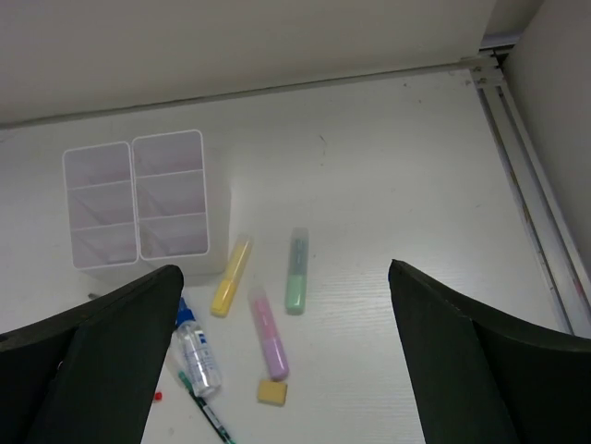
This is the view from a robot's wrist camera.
The gripper tips — how far from the yellow bar at (228, 286), in centimetres? Reply in plain English. Answer: Straight-line range from the fingertips to the yellow bar at (228, 286): 36.1 cm.
What is the separation between the fingertips and the blue-capped bottle at (201, 367), in centimetres? Reply in plain English. Answer: Distance from the fingertips to the blue-capped bottle at (201, 367): 34.6 cm.
Is the small yellow eraser at (271, 392) positioned to the left or right of the gripper in this frame? Use a full sentence. Answer: From the hand's current position, the small yellow eraser at (271, 392) is to the left.
Along the approach direction, how far must the gripper still advance to reach the small yellow eraser at (271, 392), in centimetres? Use a full sentence. Answer: The axial distance from the jaws to the small yellow eraser at (271, 392) is 4.2 cm.
